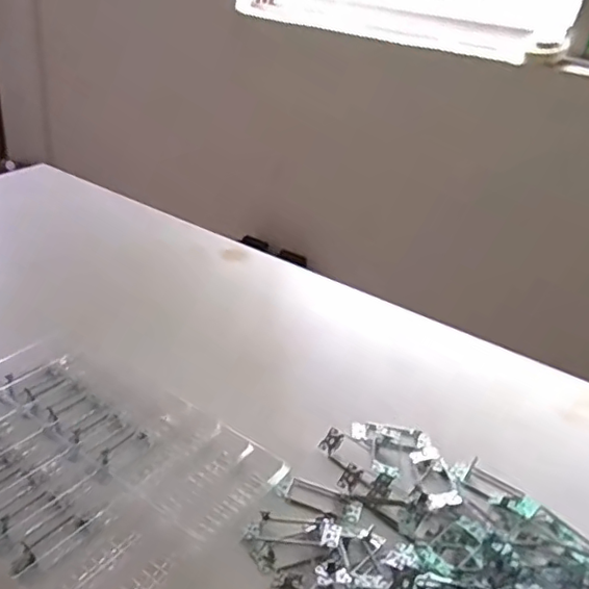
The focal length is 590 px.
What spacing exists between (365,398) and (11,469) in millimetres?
540

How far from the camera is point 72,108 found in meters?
2.506

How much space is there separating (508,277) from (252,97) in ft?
2.786

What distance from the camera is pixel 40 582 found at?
0.522 m

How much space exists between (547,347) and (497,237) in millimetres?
337

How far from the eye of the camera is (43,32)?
2304mm

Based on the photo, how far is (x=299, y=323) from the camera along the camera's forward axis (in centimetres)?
104.1

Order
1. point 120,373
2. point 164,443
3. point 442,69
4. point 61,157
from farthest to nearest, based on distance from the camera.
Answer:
point 61,157, point 442,69, point 120,373, point 164,443

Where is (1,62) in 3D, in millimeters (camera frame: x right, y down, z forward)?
(-1168, -905, 2359)

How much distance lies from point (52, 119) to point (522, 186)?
6.050 feet

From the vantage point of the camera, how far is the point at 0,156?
258.1 cm

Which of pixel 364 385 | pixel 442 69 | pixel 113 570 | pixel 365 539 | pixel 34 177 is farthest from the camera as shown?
pixel 442 69

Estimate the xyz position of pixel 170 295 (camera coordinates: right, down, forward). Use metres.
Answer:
(-0.224, 0.004, 1.040)

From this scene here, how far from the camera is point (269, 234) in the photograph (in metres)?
1.779

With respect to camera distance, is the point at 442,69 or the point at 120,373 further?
the point at 442,69

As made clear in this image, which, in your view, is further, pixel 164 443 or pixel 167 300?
pixel 167 300

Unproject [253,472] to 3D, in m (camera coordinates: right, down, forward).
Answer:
(-0.051, 0.224, 0.709)

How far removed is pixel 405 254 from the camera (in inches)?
71.86

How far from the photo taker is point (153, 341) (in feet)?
3.033

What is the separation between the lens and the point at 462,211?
1.758m

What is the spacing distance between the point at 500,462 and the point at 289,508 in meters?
0.347

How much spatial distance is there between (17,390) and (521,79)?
136.6 cm

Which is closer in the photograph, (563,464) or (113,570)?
(113,570)
